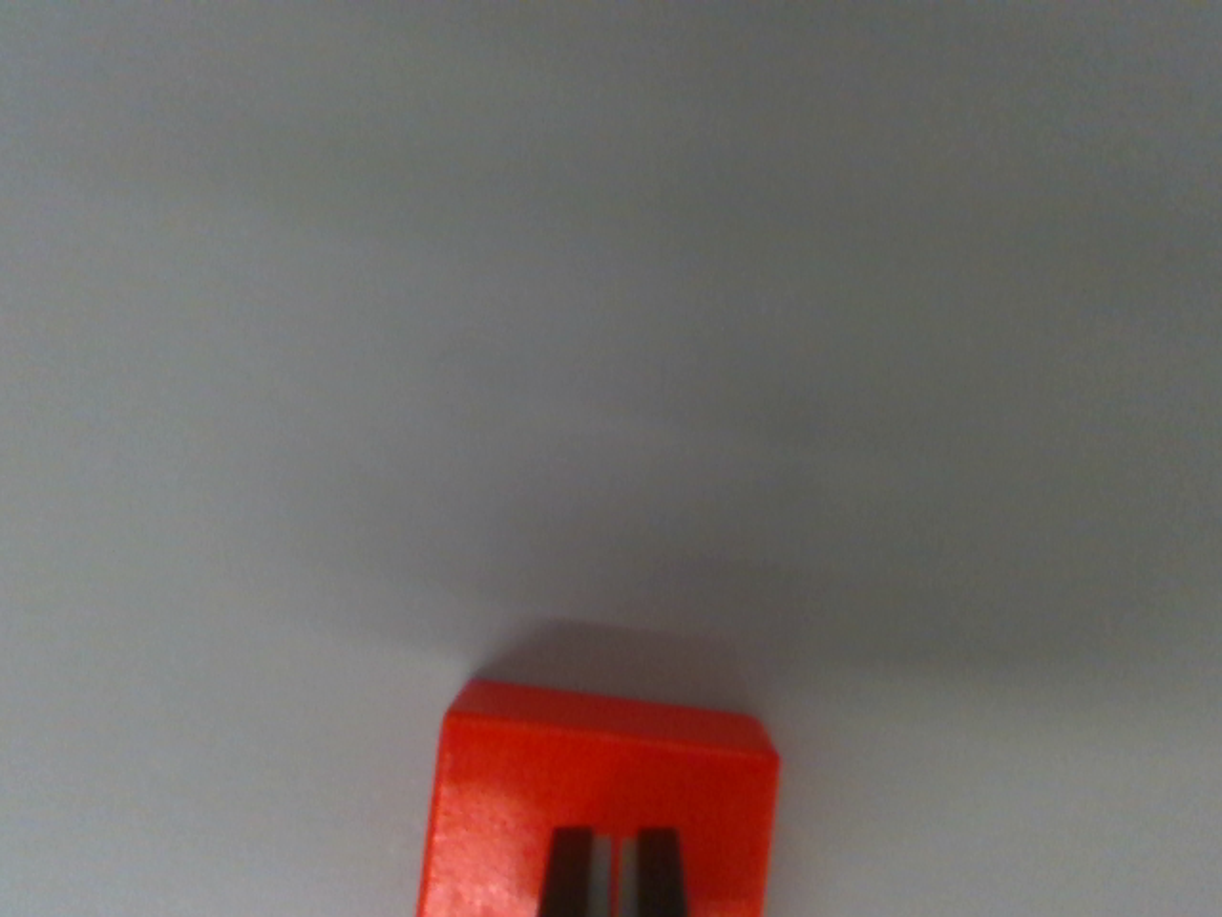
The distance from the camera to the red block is 15 centimeters.
